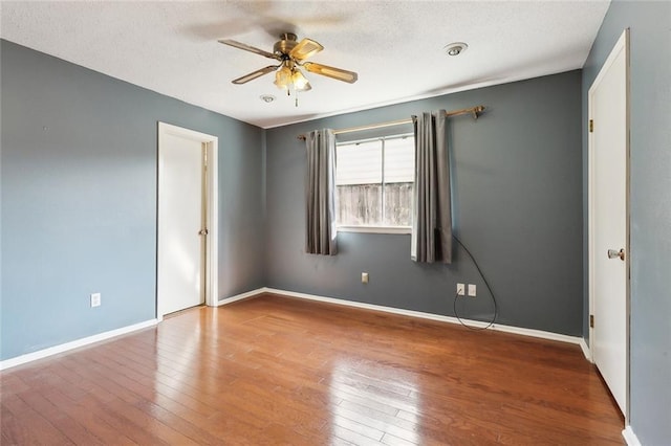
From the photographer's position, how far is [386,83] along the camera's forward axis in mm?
3209

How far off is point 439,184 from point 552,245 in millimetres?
1164

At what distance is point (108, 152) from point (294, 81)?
1.99m

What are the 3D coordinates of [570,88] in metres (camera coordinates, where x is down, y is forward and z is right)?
(-1.21, 2.87, 2.12)

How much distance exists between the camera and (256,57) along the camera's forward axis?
2664 millimetres

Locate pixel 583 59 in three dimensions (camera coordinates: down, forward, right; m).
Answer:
(-1.37, 2.67, 2.07)

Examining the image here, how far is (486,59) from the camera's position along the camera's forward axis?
8.82ft

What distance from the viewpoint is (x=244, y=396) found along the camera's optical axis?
2021 mm

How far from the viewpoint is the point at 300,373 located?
7.65 feet

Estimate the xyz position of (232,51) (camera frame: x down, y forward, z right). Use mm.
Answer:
(-1384, 2576, -834)

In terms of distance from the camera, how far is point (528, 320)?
10.00ft

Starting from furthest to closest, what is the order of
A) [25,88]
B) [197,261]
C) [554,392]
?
[197,261] > [25,88] > [554,392]

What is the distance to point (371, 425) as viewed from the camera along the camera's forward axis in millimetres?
1745

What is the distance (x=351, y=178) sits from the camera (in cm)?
408

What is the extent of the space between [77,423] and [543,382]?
9.42 feet

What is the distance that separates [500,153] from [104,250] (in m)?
3.94

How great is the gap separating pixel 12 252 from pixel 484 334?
13.3 feet

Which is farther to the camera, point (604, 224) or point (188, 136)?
point (188, 136)

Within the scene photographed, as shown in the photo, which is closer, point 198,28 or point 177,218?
point 198,28

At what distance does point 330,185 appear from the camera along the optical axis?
13.3 feet

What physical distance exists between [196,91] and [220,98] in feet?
0.94

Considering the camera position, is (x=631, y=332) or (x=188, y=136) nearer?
(x=631, y=332)

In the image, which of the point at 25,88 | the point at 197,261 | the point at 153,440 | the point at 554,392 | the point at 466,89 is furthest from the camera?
the point at 197,261
